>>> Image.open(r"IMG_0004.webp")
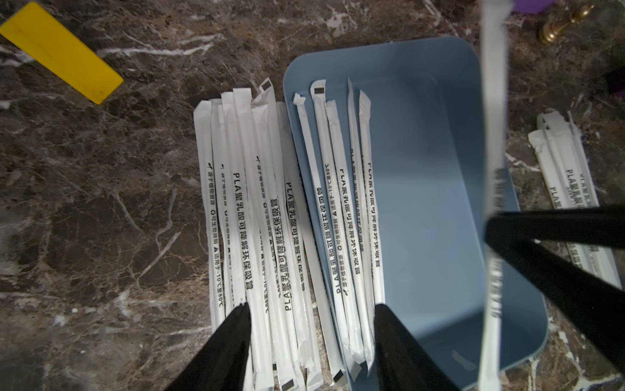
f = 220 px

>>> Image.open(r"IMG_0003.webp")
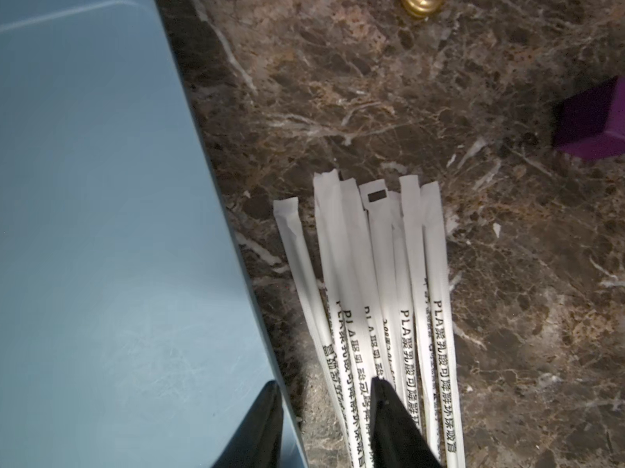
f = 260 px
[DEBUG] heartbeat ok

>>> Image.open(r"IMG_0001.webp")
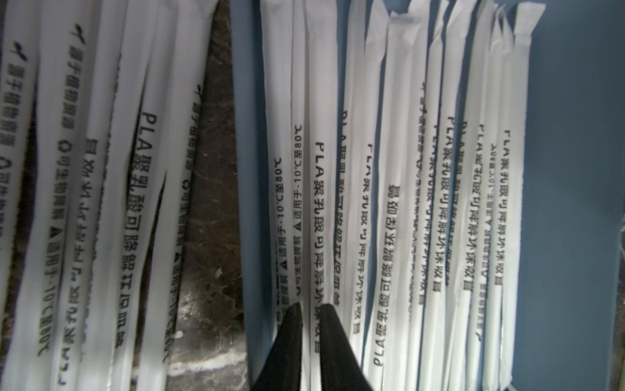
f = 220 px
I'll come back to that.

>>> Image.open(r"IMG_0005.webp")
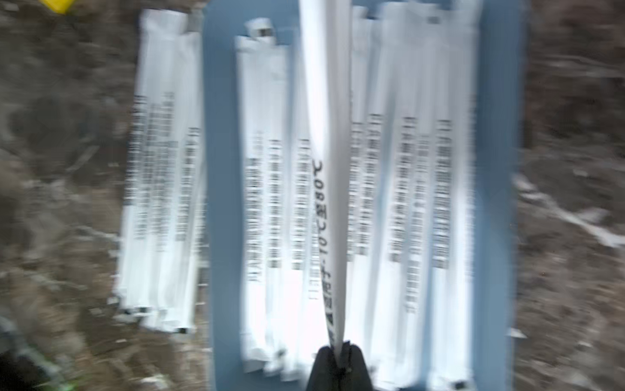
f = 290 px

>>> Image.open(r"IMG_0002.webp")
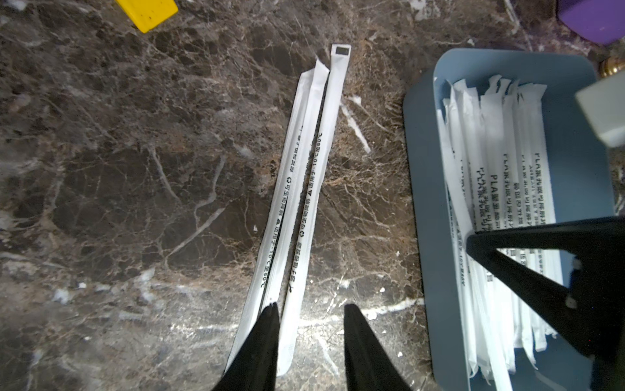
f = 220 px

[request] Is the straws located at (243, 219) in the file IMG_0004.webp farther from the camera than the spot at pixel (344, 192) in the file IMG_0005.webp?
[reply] yes
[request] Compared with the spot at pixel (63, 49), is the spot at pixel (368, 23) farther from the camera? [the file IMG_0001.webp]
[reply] yes
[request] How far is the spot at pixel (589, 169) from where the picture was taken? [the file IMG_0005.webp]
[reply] approximately 16.0 centimeters
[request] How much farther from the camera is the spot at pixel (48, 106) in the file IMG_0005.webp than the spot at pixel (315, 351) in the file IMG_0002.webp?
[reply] 14.0 centimeters
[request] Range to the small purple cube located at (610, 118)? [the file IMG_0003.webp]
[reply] approximately 13.0 centimeters
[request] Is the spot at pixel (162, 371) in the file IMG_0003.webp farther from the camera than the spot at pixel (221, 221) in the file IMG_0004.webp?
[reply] no
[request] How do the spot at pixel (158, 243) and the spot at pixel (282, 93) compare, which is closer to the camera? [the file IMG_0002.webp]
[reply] the spot at pixel (158, 243)
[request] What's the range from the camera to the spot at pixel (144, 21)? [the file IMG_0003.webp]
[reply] approximately 13.6 centimeters
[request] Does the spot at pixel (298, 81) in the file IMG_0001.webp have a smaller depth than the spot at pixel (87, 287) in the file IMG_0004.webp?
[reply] yes
